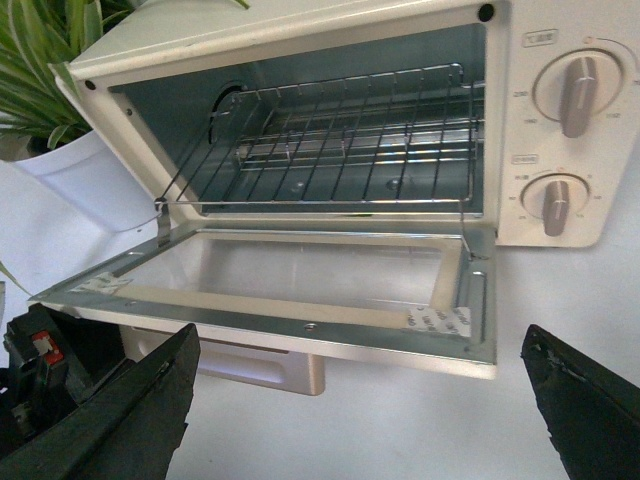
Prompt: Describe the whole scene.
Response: A cream toaster oven with two control knobs stands on a pale surface, its door folded down and its wire rack empty. A leafy green plant in a white pot is at the upper left. Black gripper parts show at the lower left and right edges.

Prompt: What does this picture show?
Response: A cream-coloured toaster oven with its door open and an empty wire rack inside, seen from between dark gripper fingers.

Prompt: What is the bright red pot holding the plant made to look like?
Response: The pot is white, not red.

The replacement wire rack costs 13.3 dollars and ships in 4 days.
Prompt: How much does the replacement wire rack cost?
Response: 13.3 dollars

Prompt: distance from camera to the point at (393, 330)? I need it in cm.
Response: 18.3

